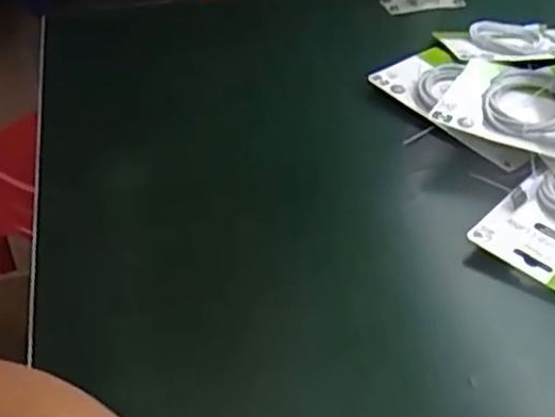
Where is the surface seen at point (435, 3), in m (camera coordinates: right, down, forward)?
(0.188, -0.246, 0.847)

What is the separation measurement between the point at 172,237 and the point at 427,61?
0.30 metres

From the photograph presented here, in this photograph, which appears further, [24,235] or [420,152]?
[24,235]

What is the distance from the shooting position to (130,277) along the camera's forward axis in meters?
0.67

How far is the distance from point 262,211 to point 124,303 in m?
0.17

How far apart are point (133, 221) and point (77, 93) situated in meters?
0.33

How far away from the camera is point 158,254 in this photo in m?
0.65

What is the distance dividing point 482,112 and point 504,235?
12.4 centimetres

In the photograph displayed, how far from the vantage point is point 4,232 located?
44.64 inches

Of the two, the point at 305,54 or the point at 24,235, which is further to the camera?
the point at 24,235

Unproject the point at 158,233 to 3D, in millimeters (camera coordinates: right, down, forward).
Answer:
(-98, 20, 641)

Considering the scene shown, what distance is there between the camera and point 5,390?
0.33 meters

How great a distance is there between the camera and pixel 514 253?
1.651 ft

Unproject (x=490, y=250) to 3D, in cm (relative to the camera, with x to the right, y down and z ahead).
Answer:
(15.3, 3.1, 51.2)

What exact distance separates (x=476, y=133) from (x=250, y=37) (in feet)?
1.25

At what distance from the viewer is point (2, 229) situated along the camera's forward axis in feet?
3.71

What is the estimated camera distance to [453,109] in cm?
59.8

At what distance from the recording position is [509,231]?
0.52 metres

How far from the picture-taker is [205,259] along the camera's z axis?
651 millimetres

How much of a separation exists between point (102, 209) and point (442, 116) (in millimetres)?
293

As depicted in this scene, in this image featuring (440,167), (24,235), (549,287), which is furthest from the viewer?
(24,235)

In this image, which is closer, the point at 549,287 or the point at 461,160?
the point at 549,287

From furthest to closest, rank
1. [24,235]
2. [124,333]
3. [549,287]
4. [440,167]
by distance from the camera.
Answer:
1. [24,235]
2. [124,333]
3. [440,167]
4. [549,287]
